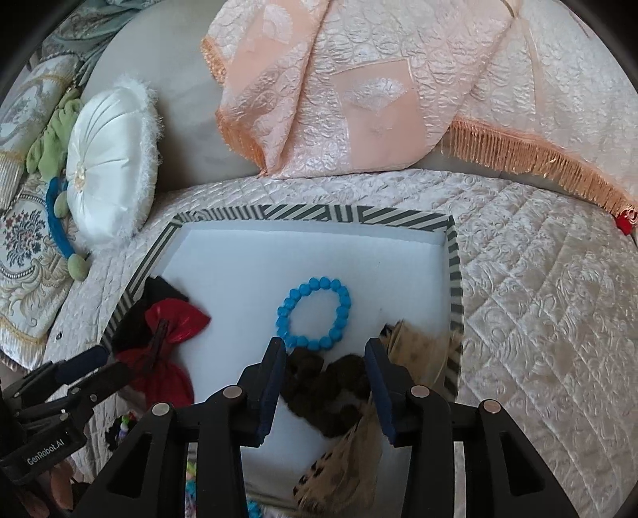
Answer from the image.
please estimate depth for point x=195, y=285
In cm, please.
24.4 centimeters.
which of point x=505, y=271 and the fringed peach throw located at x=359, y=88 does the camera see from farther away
The fringed peach throw located at x=359, y=88.
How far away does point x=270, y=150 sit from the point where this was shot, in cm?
31.1 centimeters.
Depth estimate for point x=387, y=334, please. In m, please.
0.161 meters.
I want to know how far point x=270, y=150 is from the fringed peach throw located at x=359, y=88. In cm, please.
15.5 centimeters.
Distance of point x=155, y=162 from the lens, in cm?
31.2 centimeters.
